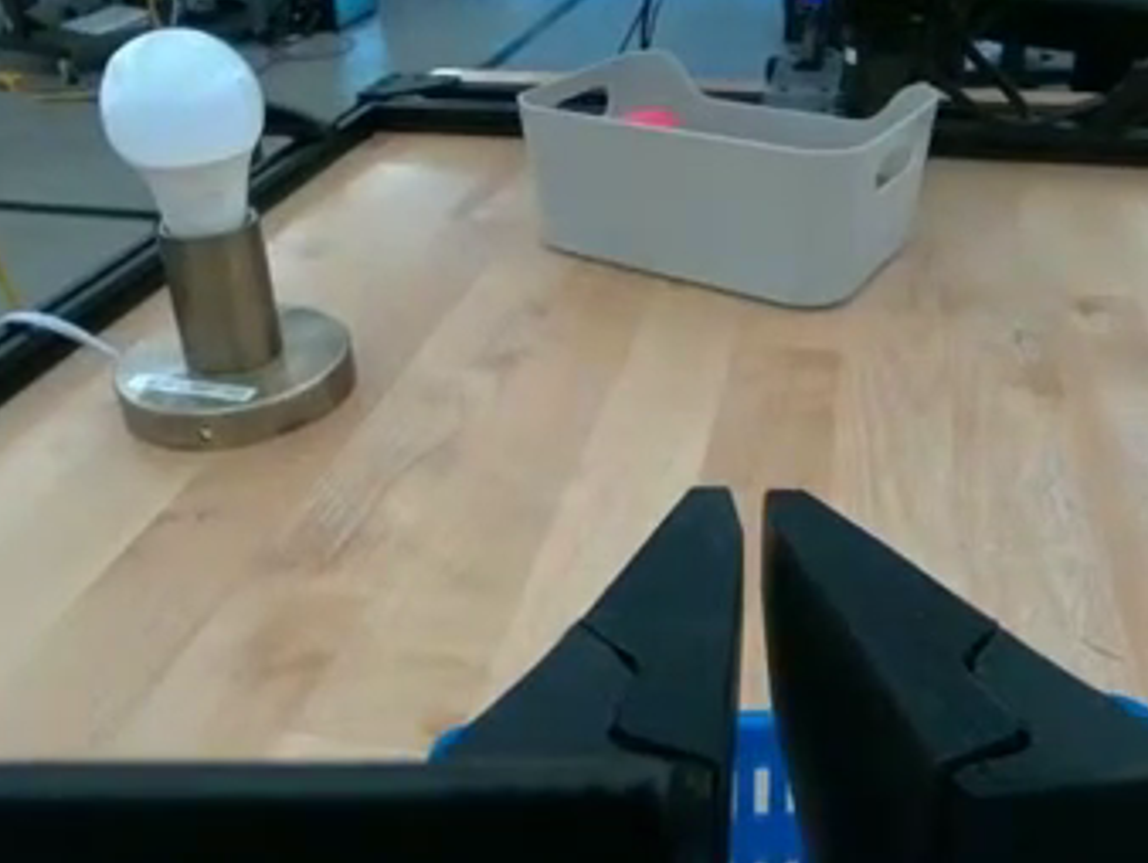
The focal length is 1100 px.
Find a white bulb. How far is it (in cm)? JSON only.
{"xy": [181, 90], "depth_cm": 40.2}
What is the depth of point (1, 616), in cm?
35.1
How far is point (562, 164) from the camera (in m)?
0.572
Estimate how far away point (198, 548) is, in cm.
38.2
